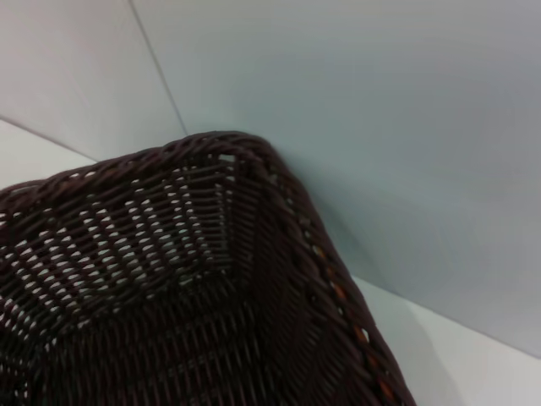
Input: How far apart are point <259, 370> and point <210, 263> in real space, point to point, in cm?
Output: 9.5 cm
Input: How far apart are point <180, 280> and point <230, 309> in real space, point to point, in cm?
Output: 5.0 cm
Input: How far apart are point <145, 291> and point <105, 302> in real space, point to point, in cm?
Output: 3.0 cm
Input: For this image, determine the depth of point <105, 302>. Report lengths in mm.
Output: 383 mm
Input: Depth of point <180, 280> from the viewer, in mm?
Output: 396 mm
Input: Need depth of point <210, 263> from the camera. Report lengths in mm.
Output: 395 mm
